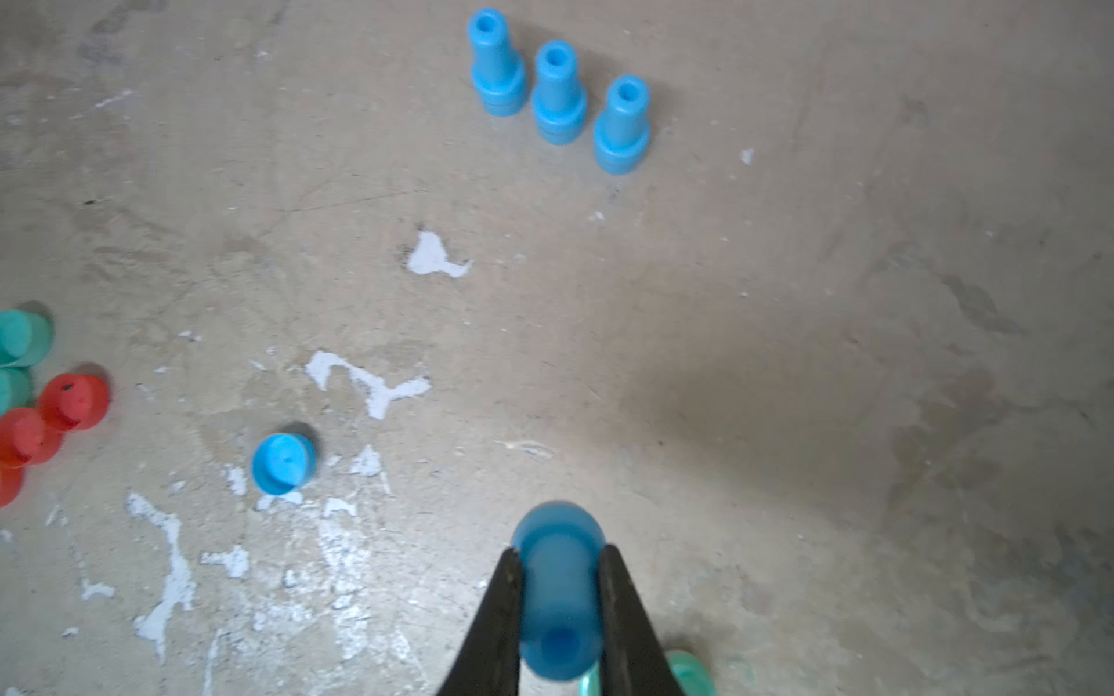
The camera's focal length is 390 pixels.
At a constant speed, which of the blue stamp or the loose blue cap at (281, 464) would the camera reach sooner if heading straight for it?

the blue stamp

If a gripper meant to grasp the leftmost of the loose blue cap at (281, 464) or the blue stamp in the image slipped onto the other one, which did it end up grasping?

the blue stamp

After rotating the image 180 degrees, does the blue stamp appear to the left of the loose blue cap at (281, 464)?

yes

